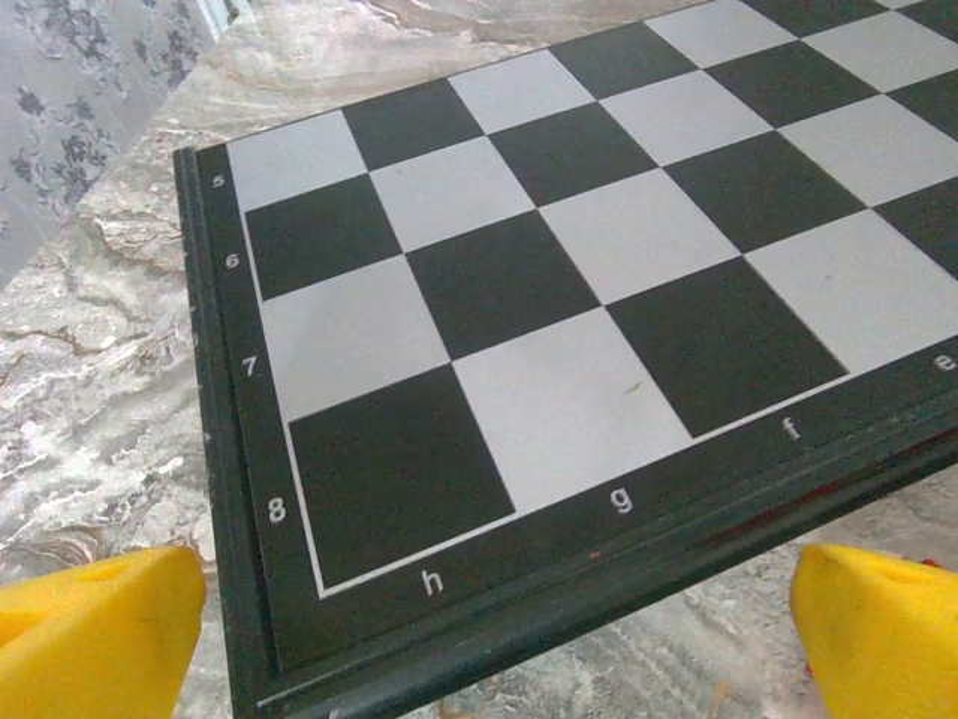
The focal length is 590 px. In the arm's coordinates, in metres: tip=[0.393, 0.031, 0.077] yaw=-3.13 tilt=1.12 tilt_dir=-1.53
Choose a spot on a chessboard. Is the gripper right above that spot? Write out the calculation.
Chessboard: pixel (566, 322)
Where the gripper would land: (502, 617)
Offset right in the image ~ 0.017 m
Offset up in the image ~ 0.066 m
Image right, in the arm's axes = (cos(yaw), sin(yaw)) = (cos(-3.13), sin(-3.13)) = (-1.000, -0.012)
Image up, in the arm's axes = (-sin(yaw), cos(yaw)) = (0.012, -1.000)
Move = offset right * image right + offset up * image up = 0.017 * (-1.000, -0.012) + 0.066 * (0.012, -1.000) = (-0.016, -0.066) m
New position = tip + move = (0.393, 0.031) + (-0.016, -0.066) = (0.377, -0.035) m
Distance to move = sqrt((-0.016)**2 + (-0.066)**2) = 0.068 m
Lined up (within 0.02 m)? 0.068 >= 0.02, so no
